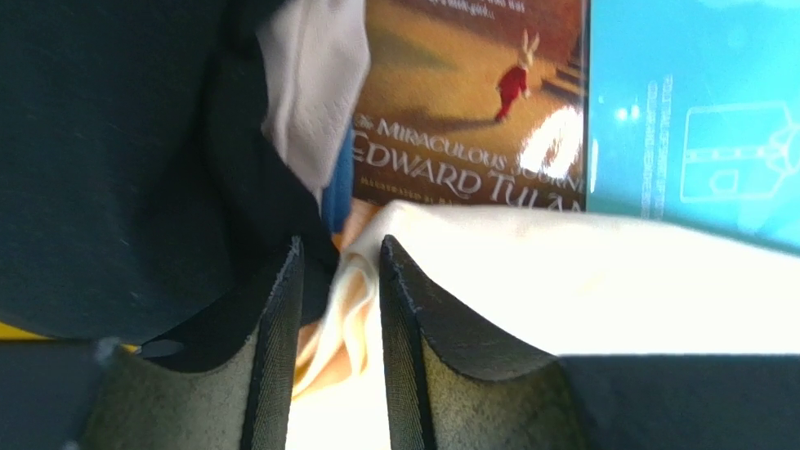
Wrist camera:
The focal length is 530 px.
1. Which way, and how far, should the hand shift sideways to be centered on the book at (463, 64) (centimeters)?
right: 4.6cm
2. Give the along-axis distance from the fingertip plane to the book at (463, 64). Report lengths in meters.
roughly 0.083m
